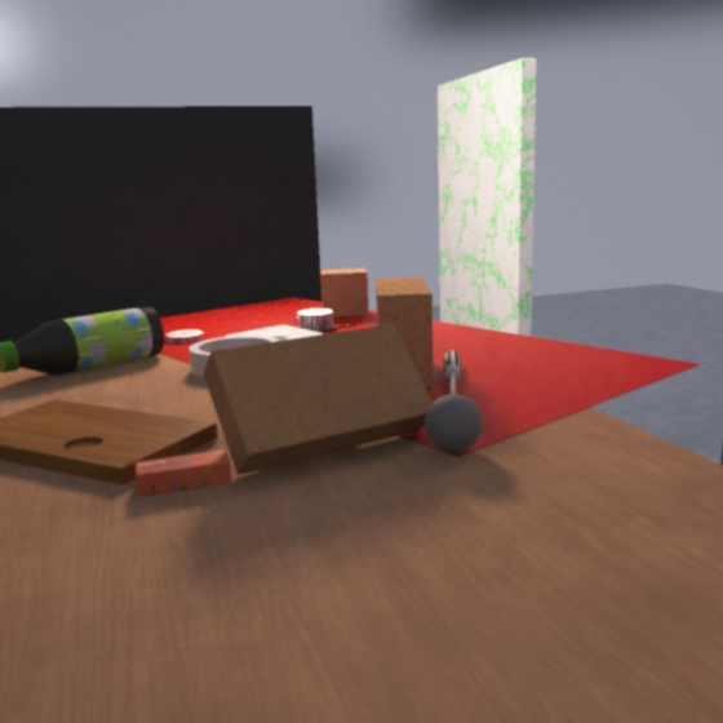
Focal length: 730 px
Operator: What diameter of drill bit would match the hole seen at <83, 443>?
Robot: 0.027 m
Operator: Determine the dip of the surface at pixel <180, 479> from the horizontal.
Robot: 90°
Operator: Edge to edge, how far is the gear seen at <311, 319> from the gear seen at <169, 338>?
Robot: 0.123 m
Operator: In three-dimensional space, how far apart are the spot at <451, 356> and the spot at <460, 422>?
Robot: 0.234 m
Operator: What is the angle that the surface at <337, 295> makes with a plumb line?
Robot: 0°
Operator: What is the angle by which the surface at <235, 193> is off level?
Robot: 90°
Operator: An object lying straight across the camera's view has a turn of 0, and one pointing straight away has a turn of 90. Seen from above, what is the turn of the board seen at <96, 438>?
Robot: 27°
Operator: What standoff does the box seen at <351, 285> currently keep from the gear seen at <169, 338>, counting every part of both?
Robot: 0.184 m
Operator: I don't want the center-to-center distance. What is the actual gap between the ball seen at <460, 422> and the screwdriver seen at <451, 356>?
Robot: 0.084 m
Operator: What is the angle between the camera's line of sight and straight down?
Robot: 76°
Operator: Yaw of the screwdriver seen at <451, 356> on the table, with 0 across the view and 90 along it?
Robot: 84°
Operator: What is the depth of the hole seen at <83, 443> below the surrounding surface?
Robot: 0.004 m
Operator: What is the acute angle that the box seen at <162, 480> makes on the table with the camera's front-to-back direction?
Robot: 72°
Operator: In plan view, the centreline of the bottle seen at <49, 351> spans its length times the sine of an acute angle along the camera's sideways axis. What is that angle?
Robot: 46°
